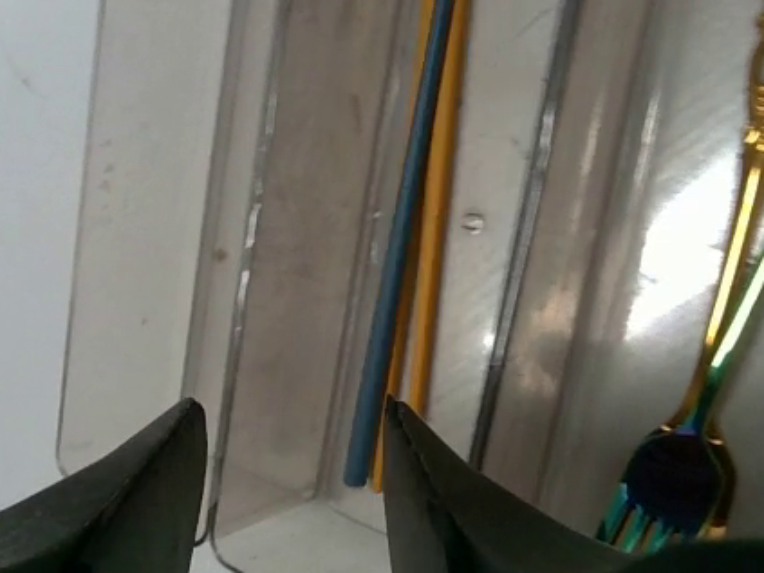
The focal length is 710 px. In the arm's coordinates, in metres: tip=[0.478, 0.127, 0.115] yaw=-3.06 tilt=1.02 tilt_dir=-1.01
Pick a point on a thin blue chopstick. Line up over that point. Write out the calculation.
Thin blue chopstick: pixel (369, 402)
Spot straight below the gripper: (483, 385)
Offset right in the image ~ -0.040 m
Offset up in the image ~ -0.008 m
Image right, in the arm's axes = (cos(yaw), sin(yaw)) = (cos(-3.06), sin(-3.06)) = (-0.997, -0.082)
Image up, in the arm's axes = (-sin(yaw), cos(yaw)) = (0.082, -0.997)
Move = offset right * image right + offset up * image up = -0.040 * (-0.997, -0.082) + (-0.008) * (0.082, -0.997) = (0.039, 0.011) m
New position = tip + move = (0.478, 0.127) + (0.039, 0.011) = (0.517, 0.138) m
Distance to move = sqrt(0.039**2 + 0.011**2) = 0.041 m
Lined up before the move (within 0.02 m)? 0.041 >= 0.02, so no
